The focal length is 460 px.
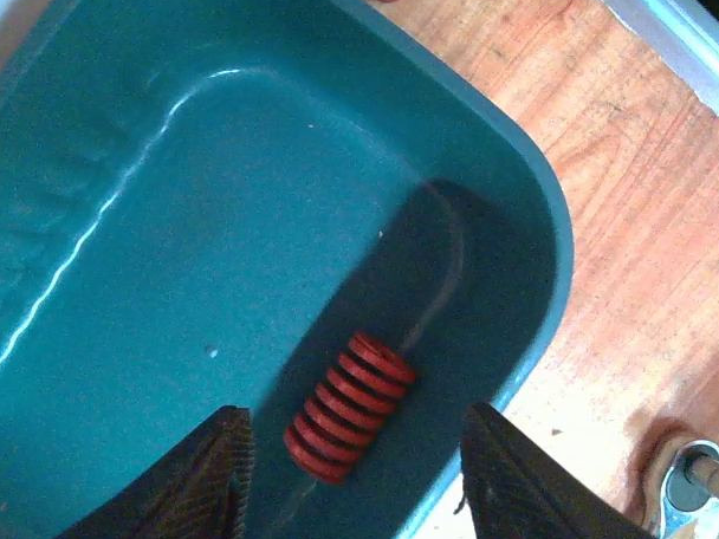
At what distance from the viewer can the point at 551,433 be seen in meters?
0.208

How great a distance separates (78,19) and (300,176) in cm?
8.8

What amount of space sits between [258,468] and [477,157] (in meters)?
0.151

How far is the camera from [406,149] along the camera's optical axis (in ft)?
0.600

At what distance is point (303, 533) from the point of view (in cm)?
18.1

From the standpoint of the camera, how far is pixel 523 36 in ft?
0.635

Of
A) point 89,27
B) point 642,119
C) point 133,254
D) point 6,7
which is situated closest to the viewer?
point 89,27

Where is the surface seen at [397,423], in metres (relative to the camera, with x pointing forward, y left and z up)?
(0.170, -0.014, -0.057)

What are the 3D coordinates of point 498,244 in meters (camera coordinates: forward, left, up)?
(0.172, -0.052, 0.010)

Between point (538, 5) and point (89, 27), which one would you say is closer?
point (89, 27)

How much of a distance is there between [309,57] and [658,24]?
0.159 m

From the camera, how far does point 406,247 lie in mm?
192

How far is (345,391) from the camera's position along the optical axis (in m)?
0.169

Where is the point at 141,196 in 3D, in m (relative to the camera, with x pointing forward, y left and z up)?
(0.179, 0.086, 0.029)

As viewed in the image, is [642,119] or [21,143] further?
[642,119]

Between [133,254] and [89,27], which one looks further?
[133,254]

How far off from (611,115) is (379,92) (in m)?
0.112

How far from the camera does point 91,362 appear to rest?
0.599ft

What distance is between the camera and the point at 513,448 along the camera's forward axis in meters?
0.071

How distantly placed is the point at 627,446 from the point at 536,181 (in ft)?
0.500

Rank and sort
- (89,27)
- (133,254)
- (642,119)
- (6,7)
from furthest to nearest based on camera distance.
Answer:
(642,119) > (133,254) > (6,7) > (89,27)

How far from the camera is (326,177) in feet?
0.613

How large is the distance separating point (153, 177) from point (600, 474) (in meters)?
0.236
